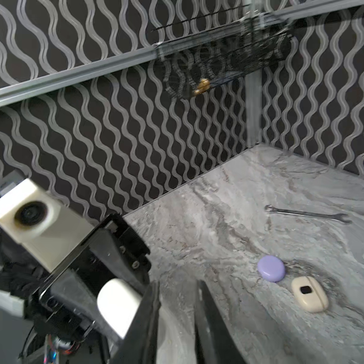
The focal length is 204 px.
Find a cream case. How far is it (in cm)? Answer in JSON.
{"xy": [309, 293], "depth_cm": 34.0}
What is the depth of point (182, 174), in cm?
77.3
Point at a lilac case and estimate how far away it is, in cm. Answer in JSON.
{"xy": [271, 272], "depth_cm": 38.7}
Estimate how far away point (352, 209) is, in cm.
47.9
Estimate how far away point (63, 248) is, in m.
0.187
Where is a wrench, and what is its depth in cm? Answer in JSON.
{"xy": [306, 213], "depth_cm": 49.6}
